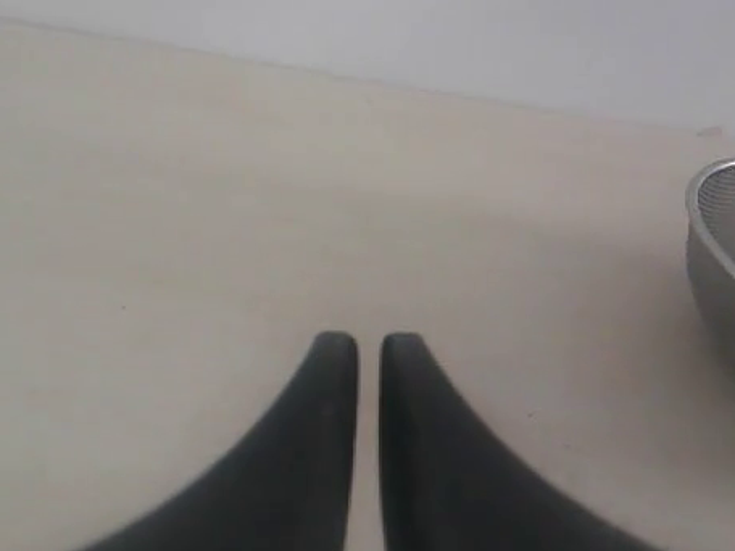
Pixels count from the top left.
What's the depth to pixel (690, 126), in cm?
Looks like 69.9 centimetres.
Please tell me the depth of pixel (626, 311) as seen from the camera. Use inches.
Roughly 18.1 inches.
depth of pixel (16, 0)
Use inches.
Roughly 25.0 inches from the viewpoint.
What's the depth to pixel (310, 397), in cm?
Looks like 10.5 centimetres.
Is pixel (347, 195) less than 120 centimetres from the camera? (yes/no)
Yes.
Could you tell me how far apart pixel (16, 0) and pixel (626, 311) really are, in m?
0.525 metres
